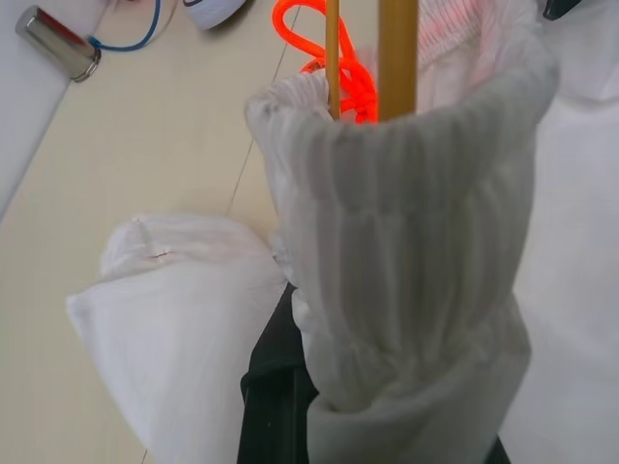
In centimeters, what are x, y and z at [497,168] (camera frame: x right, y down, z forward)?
(3.0, -1.1, 6.1)

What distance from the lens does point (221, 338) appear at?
18.8 centimetres

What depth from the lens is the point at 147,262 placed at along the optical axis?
0.725ft

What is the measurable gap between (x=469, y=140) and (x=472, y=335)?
33mm

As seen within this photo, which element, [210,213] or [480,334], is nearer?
[480,334]

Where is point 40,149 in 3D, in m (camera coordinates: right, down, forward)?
(-0.382, -0.121, 0.534)

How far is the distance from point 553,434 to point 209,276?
177 millimetres

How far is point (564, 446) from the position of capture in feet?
0.53

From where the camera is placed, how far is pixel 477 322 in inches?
2.56

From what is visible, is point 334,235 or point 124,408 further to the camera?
point 124,408

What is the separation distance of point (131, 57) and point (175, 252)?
0.41 m

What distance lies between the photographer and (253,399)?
0.203ft

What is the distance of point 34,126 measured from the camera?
0.54m

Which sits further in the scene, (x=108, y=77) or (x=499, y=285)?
(x=108, y=77)

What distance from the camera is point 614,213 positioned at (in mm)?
181

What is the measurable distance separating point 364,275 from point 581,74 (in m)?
0.22

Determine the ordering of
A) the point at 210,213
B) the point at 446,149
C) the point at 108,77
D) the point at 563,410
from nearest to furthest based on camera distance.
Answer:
the point at 446,149, the point at 563,410, the point at 210,213, the point at 108,77

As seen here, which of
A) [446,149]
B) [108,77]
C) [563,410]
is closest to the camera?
[446,149]

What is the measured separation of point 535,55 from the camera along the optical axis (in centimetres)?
6.5

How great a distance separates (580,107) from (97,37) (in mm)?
647

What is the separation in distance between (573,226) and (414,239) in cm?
17.2

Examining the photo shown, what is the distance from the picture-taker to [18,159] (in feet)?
1.73

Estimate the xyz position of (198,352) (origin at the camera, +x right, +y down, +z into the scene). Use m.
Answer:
(-0.055, 0.059, 0.190)
